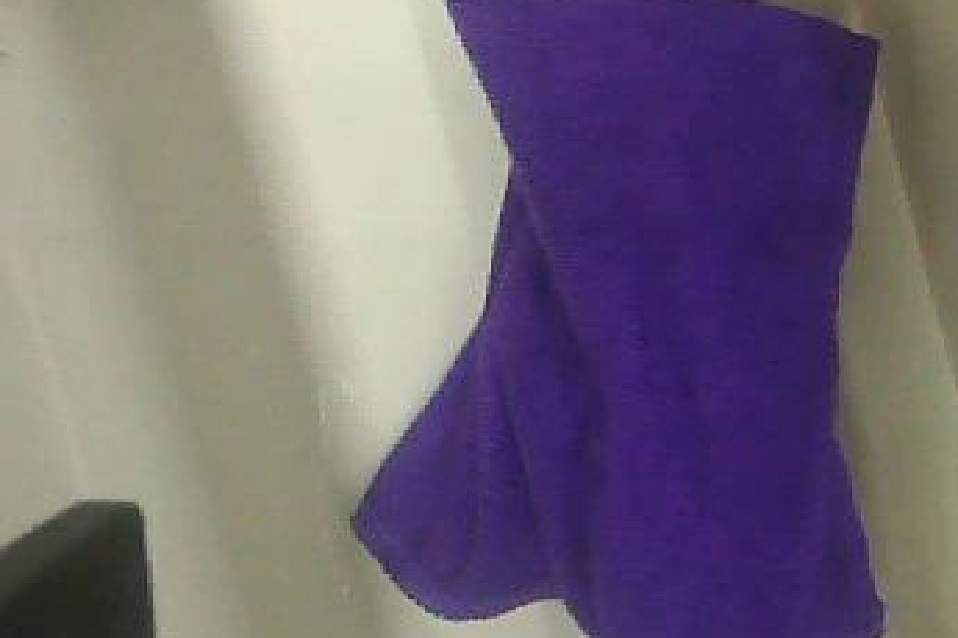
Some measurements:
Operator: how far forward must the claw go to be level with the purple towel at pixel (667, 350)
(Unit: millimeters)
Robot: Roughly 155 millimeters.
